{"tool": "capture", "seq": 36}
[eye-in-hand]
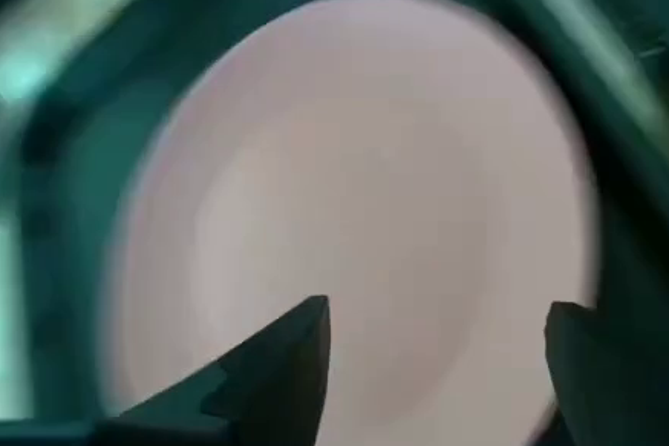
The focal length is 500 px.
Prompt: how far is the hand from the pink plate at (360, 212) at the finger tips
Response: Close to 132 mm.

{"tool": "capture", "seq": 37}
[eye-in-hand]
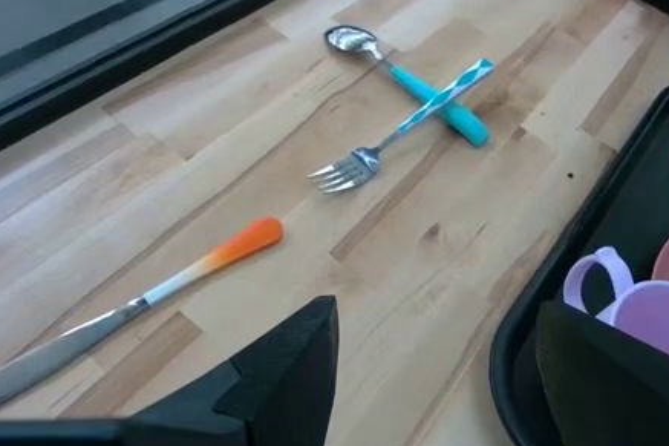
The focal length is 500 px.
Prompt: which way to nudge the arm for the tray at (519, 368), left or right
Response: For the tray at (519, 368), it's right.

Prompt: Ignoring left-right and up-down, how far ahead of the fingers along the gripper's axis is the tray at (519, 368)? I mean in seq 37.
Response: 187 mm.

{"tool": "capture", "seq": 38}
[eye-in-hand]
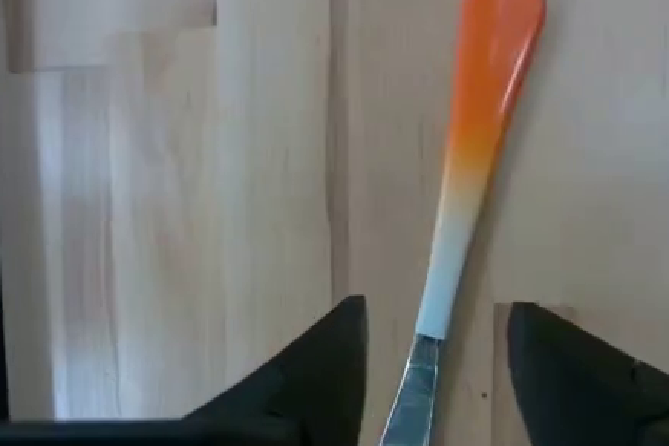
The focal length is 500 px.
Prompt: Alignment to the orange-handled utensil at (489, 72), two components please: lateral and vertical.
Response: The offset is 16 mm to the right and 50 mm up.

